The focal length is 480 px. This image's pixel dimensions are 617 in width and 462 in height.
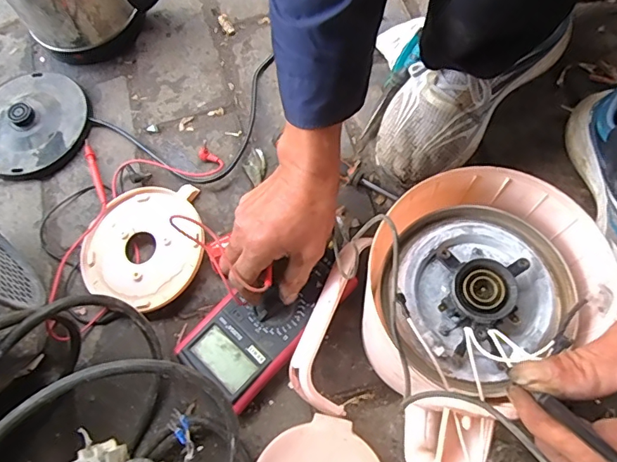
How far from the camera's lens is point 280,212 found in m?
0.405

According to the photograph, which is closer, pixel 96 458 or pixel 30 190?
pixel 96 458

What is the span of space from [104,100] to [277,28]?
1.175 feet

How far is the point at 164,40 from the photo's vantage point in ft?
2.121

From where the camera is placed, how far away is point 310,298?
0.473 metres

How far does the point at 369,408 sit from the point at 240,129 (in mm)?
352

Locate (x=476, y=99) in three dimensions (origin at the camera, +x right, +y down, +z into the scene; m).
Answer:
(0.165, -0.130, 0.474)

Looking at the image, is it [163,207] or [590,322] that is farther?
[163,207]

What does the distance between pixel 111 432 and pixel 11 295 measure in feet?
0.564

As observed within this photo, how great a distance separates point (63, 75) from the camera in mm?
629

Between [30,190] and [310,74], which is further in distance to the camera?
[30,190]

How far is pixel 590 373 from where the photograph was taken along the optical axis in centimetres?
23.7

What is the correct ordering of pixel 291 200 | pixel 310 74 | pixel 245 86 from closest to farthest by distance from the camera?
pixel 310 74, pixel 291 200, pixel 245 86

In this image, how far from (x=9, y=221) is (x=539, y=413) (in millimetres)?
590

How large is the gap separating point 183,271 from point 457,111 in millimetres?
332

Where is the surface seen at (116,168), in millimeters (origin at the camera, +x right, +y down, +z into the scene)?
(-234, -76, 575)

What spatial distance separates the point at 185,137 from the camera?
1.922 ft

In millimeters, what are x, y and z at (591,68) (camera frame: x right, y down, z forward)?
(341, -196, 583)

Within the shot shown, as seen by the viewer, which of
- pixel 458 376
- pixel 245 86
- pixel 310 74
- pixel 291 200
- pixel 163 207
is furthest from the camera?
pixel 245 86

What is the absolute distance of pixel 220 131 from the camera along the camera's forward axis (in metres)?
0.585

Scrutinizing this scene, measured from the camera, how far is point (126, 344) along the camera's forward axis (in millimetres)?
504

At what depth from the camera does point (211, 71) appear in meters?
0.622

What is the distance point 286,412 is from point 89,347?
222 millimetres
